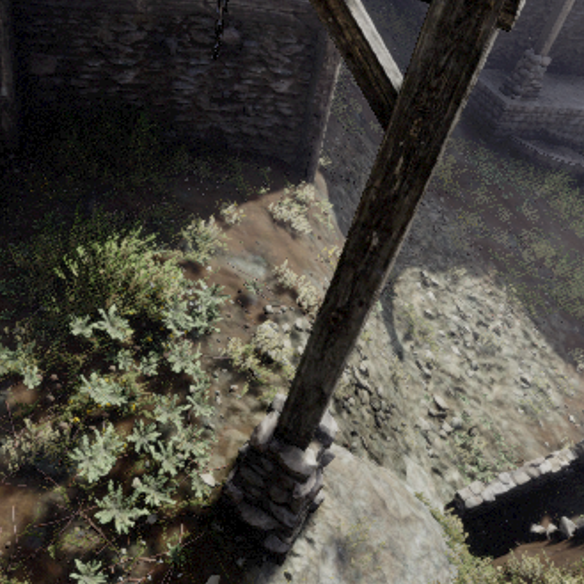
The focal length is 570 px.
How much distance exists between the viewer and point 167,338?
6.41 m

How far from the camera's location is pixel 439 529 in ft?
21.8

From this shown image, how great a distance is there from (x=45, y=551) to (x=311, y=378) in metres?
2.63

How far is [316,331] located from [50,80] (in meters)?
6.41

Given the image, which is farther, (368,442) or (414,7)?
(414,7)

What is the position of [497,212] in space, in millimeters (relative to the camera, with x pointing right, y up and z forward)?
(5021, 2008, 13882)

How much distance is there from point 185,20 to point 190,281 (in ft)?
12.7

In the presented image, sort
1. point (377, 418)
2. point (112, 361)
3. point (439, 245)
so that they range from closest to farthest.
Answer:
point (112, 361) < point (377, 418) < point (439, 245)

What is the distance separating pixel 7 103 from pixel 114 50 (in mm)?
1670

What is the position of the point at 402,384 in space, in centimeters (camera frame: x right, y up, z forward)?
(171, -140, 916)

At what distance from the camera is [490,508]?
8375mm

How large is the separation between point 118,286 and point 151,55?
153 inches

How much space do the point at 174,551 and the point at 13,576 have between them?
1210 mm

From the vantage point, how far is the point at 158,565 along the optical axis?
4.85m

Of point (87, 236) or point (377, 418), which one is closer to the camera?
point (87, 236)

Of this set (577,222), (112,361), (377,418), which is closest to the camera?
(112,361)

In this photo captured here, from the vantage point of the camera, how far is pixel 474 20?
2.26 meters

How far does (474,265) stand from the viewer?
41.0ft

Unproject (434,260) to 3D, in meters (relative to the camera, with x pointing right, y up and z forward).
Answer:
(3.01, 0.73, 12.16)

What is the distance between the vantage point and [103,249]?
250 inches

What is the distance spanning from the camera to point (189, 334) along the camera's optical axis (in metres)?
6.54

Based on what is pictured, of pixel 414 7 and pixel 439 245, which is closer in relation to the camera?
pixel 439 245

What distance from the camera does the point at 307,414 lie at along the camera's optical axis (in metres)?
4.23
